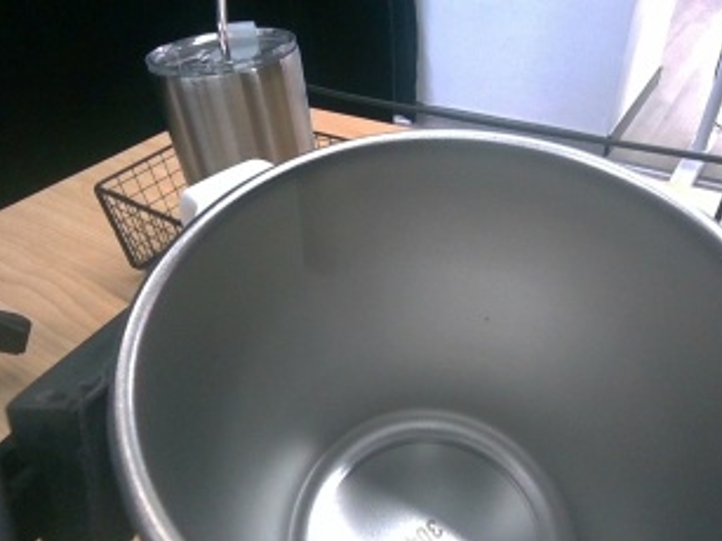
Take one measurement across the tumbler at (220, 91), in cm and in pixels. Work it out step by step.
Actual size: about 8.3 cm
Edges: (164, 111), (302, 64)
Size in pixels = sqrt((302 - 164)^2 + (111 - 64)^2) = 146 px
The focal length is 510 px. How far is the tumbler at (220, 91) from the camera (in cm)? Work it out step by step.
Distance = focal length * actual size / size in pixels = 510 * 8.3 / 146 = 29.0 cm
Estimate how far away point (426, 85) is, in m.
2.04
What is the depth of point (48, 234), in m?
0.47
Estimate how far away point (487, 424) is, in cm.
11.8
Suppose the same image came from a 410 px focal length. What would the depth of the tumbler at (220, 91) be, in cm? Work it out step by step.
Distance = focal length * actual size / size in pixels = 410 * 8.3 / 146 = 23.3 cm
